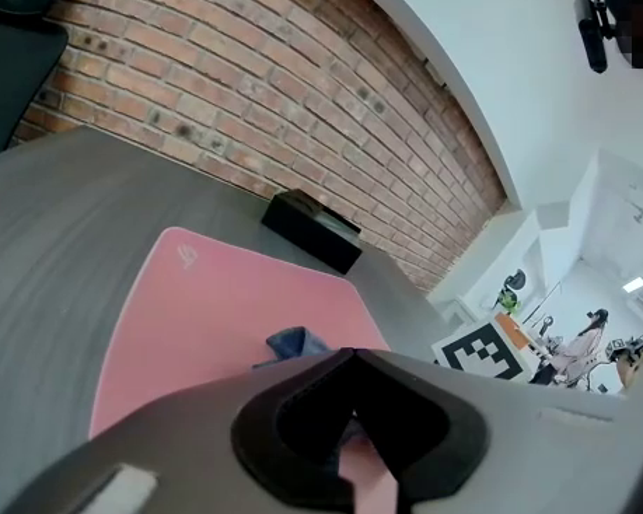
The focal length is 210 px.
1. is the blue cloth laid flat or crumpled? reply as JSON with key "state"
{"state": "crumpled"}
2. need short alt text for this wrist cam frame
A gripper over a grey table with a pink mat, a blue cloth and a black box, next to a brick wall.
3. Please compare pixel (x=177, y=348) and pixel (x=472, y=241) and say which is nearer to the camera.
Pixel (x=177, y=348) is nearer.
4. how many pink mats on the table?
There is one pink mat.
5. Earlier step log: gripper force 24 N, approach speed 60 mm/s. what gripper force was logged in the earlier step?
24 N
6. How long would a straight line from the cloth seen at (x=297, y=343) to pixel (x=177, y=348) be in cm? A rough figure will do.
Around 13 cm.
